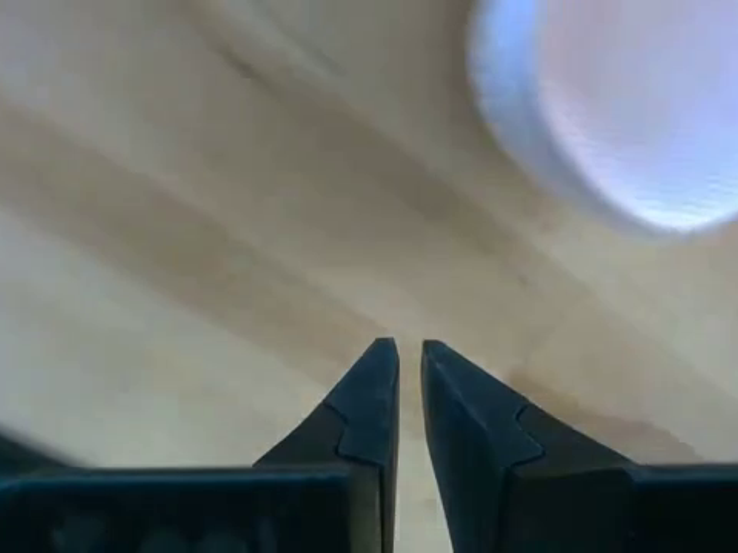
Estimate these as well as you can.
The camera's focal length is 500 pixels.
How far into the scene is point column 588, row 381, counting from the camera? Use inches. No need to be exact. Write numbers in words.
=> Six inches
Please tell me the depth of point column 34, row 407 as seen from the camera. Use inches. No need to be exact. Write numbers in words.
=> Six inches
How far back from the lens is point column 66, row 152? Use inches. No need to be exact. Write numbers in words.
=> Five inches
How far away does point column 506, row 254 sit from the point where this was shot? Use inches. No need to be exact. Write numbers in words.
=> Six inches
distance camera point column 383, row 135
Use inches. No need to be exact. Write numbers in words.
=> Five inches
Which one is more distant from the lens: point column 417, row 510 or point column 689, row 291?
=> Point column 417, row 510
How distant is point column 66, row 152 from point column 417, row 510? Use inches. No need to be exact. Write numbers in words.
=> Six inches
